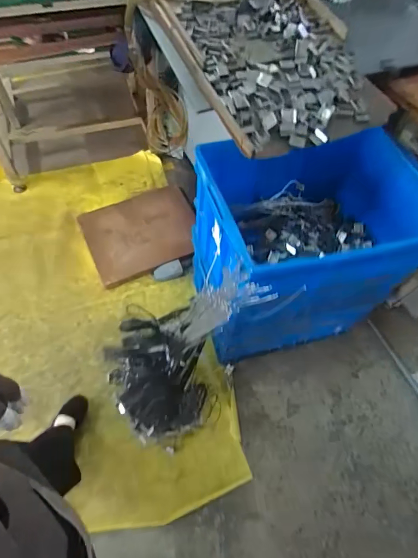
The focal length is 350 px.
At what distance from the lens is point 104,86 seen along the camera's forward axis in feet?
6.75

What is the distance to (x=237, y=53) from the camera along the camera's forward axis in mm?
900

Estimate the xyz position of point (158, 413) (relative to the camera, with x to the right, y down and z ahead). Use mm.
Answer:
(-162, 428, 1084)

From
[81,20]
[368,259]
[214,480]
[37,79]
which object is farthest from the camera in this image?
[37,79]

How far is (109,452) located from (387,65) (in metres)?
1.38

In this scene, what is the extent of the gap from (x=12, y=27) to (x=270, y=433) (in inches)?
63.15

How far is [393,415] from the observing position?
4.128 feet

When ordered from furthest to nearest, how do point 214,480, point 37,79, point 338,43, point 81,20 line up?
1. point 37,79
2. point 81,20
3. point 214,480
4. point 338,43

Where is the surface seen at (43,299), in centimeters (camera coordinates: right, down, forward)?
(-67.8, 8.7, 138.2)

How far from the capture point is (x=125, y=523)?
1002 millimetres

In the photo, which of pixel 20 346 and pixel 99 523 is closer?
pixel 99 523

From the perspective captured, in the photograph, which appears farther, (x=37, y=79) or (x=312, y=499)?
(x=37, y=79)

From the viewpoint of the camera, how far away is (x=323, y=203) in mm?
1143

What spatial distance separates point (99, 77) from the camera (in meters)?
2.19

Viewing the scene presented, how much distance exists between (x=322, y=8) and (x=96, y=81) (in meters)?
1.60

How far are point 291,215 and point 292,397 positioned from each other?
643 mm

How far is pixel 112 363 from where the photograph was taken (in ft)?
4.13

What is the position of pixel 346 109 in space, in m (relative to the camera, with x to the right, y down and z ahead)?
(0.309, -0.381, 0.813)

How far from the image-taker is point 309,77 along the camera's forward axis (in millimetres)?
868

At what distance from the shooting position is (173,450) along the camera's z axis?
1122 millimetres

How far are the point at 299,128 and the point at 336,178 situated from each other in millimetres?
355

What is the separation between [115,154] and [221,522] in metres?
1.68

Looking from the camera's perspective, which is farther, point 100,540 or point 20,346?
point 20,346
